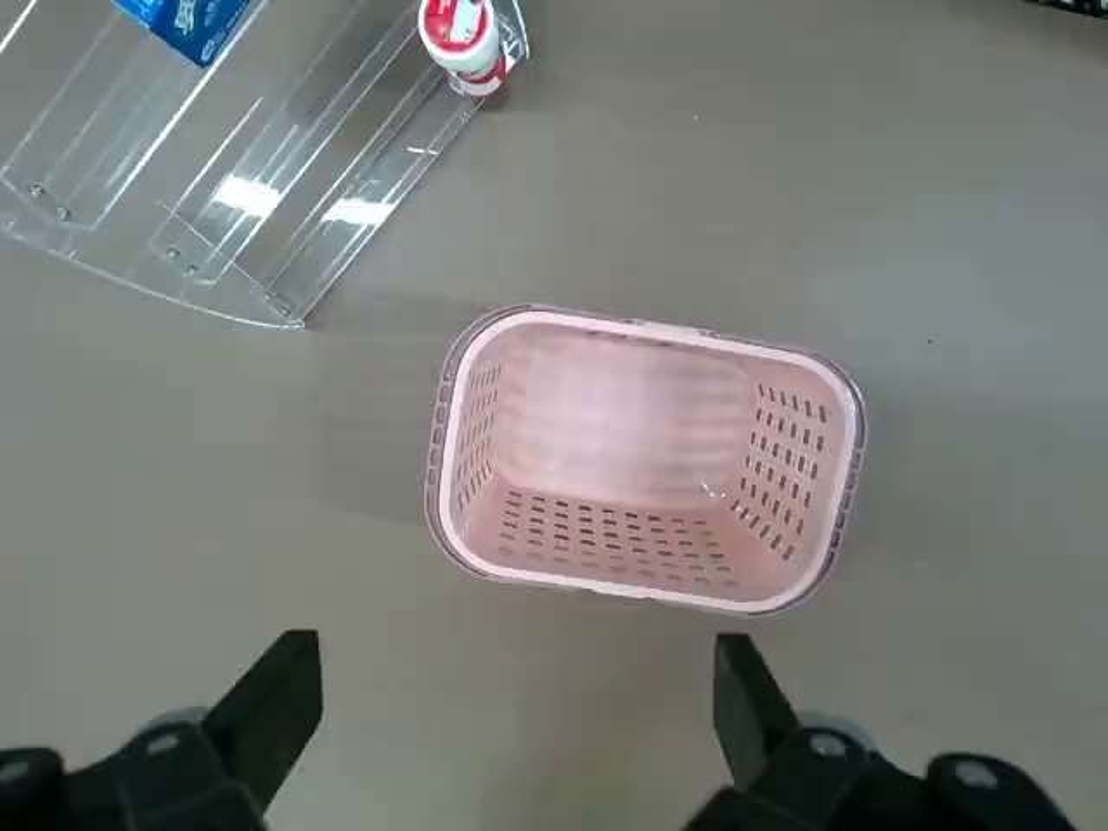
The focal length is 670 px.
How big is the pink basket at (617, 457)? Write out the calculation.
Physical size ~ 29.9 cm
Edges: (433, 431), (853, 490)
Size in pixels = sqrt((853 - 433)**2 + (490 - 431)**2) = 424 px
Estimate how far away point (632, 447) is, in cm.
64.2
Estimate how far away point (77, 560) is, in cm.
65.9
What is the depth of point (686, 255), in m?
0.615
